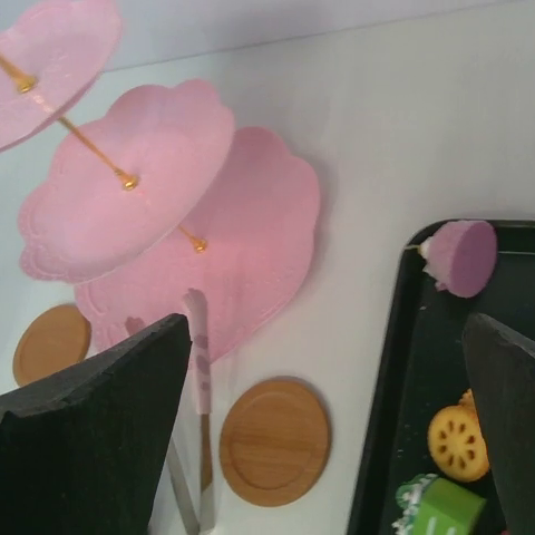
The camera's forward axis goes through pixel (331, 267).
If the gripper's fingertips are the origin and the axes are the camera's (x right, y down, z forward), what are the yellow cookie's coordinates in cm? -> (8.1, 9.3, 15.0)
